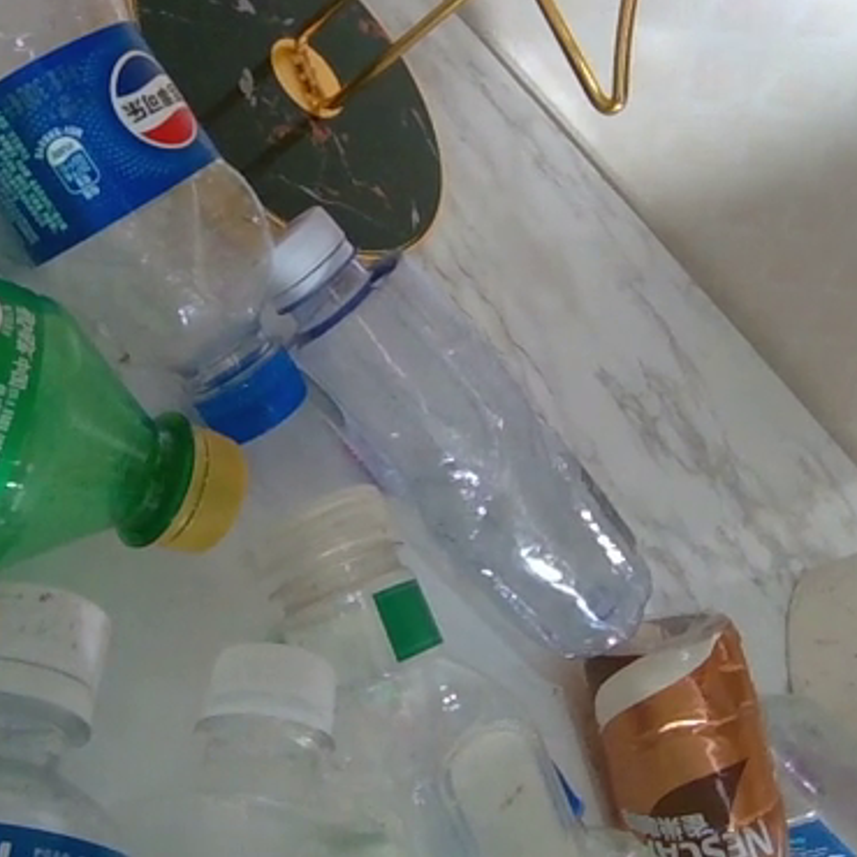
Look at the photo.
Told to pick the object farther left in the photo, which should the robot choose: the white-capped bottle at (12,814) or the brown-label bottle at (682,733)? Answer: the white-capped bottle
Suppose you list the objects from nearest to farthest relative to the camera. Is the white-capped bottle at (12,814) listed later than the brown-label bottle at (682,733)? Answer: no
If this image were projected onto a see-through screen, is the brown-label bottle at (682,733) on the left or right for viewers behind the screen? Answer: left
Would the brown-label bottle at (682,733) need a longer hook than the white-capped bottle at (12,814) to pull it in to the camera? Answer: yes
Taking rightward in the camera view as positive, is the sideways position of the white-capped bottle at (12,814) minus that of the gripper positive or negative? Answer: negative
